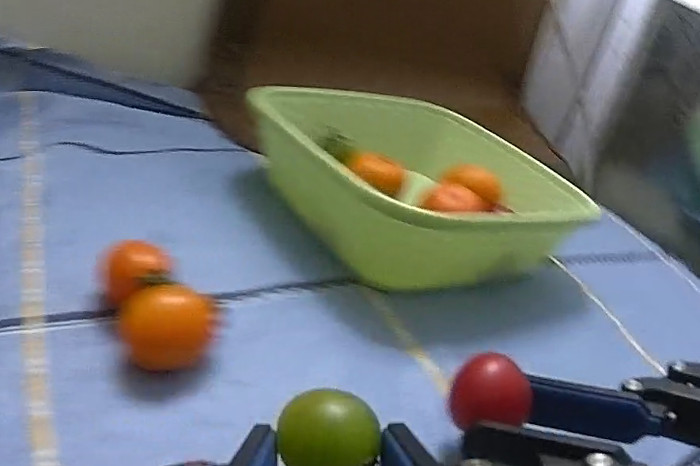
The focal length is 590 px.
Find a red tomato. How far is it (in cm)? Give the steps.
Location: (488, 388)
Endpoints: (449, 393), (531, 386)
Size in pixels = √((531 − 449)² + (393 − 386)²) = 82 px
Actual size ≈ 2.8 cm
Depth = focal length × actual size / size in pixels = 590 × 2.8 / 82 = 20.1 cm
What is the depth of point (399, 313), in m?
0.280
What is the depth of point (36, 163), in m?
0.305
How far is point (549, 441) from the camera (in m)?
0.165
